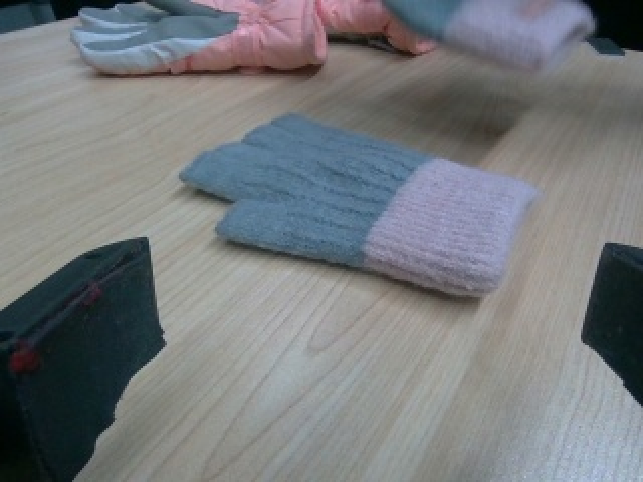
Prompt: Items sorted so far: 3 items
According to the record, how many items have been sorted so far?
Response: According to the record, 3 items have been sorted so far.

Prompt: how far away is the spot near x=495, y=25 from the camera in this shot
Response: 220 millimeters

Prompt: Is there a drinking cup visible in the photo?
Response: No, there is no drinking cup visible in the photo.

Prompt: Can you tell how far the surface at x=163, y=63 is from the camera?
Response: 334 millimeters

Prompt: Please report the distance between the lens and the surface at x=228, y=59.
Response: 334 millimeters

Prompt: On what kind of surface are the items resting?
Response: A light wood-grain tabletop

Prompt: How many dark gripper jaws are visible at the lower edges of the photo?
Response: Two jaws

